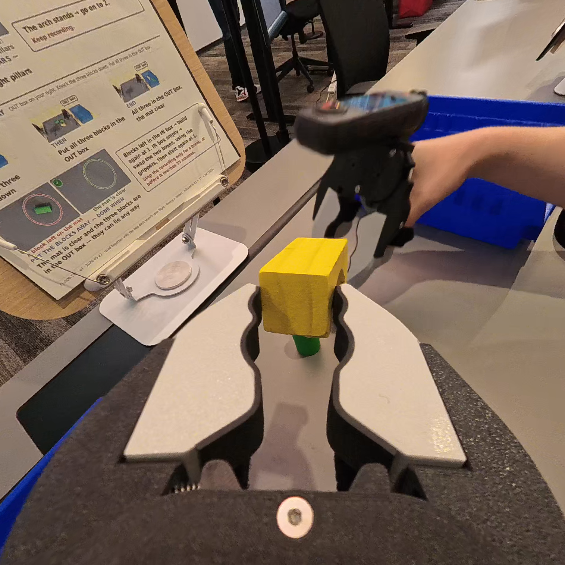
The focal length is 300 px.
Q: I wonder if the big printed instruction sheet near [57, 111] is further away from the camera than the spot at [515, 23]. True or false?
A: False.
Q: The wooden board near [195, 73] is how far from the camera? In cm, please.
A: 39.7cm.
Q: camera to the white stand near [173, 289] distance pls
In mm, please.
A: 490mm.
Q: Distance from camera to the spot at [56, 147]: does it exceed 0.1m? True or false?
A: True.
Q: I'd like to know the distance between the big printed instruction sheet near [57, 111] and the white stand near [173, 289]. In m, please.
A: 0.252m.
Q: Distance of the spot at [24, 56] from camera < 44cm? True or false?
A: True.
